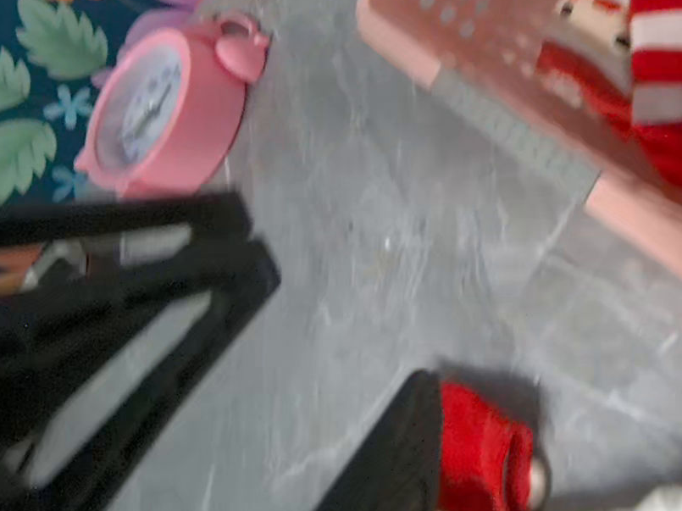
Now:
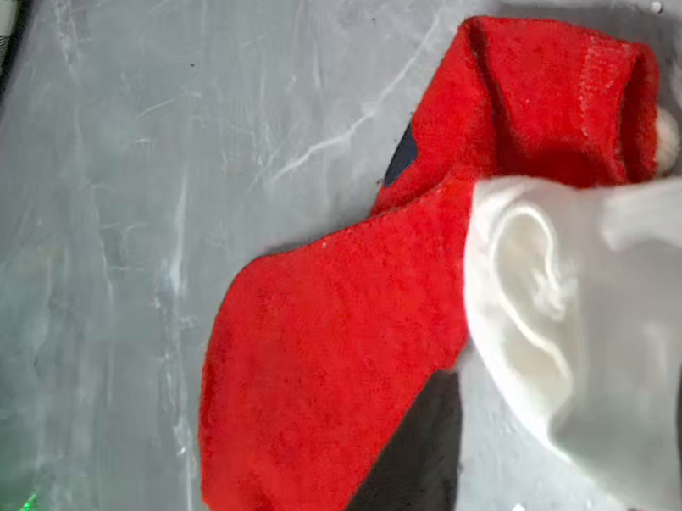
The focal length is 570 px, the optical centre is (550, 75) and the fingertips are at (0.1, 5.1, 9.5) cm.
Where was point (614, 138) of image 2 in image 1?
[501, 488]
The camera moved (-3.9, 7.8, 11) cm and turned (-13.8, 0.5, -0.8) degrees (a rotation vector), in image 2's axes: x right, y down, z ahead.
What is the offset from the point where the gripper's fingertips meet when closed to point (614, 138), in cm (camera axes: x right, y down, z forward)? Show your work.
In image 1: (501, 488)
Lens distortion: small, but non-square pixels can throw off triangulation
Depth by eye ≈ 14.1 cm
Right of the camera = (x − centre x) × depth / focal length = (614 − 550) × 14.1 / 570 = 1.6 cm
Down from the camera = (y − centre y) × depth / focal length = (138 − 75) × 14.1 / 570 = 1.6 cm
Offset = (right, down, depth) − fingertips = (1.6, 1.6, 14.1) − (0.1, 5.1, 9.5) = (1.5, -3.5, 4.6) cm
Between the fingers? no
